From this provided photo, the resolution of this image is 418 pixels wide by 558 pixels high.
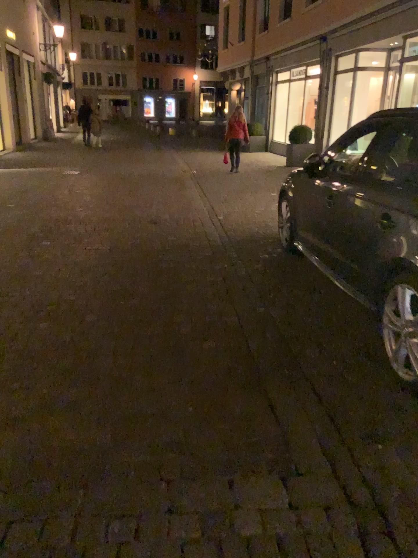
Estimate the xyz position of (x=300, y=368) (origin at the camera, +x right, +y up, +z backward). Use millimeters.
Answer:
(525, -542, -2643)

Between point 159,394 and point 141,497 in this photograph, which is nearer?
point 141,497

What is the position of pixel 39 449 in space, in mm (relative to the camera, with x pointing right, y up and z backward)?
(-703, -732, -1934)

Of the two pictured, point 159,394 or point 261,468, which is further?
point 159,394

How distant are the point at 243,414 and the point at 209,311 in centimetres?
125

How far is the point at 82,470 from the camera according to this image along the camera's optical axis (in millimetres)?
1824

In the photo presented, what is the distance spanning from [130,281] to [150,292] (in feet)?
1.01

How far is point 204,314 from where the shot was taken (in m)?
3.36

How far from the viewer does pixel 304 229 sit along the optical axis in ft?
13.4

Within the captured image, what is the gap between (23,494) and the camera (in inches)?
67.2

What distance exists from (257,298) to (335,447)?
68.4 inches

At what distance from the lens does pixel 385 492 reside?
5.82 ft

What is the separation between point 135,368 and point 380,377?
4.46 feet

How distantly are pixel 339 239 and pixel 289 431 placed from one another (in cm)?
157

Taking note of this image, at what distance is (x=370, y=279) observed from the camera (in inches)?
109

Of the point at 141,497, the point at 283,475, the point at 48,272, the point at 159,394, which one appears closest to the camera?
the point at 141,497

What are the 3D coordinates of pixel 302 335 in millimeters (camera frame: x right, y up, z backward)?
(615, -408, -3027)

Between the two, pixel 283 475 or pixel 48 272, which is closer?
pixel 283 475

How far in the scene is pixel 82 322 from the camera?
3.14 metres

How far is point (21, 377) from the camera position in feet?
8.13

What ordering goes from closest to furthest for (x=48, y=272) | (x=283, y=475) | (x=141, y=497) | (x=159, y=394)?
(x=141, y=497), (x=283, y=475), (x=159, y=394), (x=48, y=272)

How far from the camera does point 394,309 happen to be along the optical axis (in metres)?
2.56

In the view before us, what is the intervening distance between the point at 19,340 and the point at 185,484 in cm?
161
